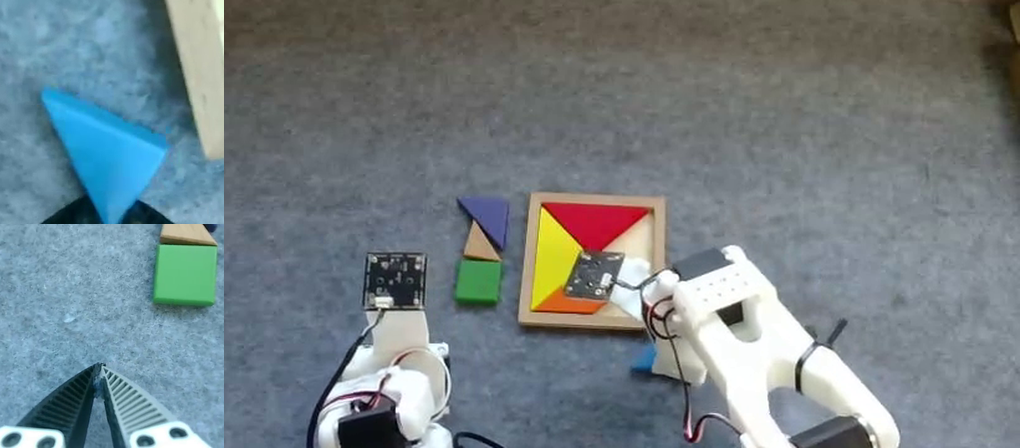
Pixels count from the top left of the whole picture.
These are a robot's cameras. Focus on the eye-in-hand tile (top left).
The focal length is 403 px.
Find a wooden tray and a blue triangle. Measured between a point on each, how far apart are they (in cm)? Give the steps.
Wooden tray: at (194, 54), depth: about 8.7 cm
Blue triangle: at (105, 152), depth: about 10.0 cm
Difference in the image plane: about 3.0 cm
Depth difference = 10.0 - 8.7 = 1.3 cm
Total distance = sqrt(difference in the image plane^2 + depth difference^2) = sqrt(3.0^2 + 1.3^2) = 3.3 cm
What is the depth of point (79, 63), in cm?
9.9
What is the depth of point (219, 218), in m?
0.117
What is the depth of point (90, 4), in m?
0.092
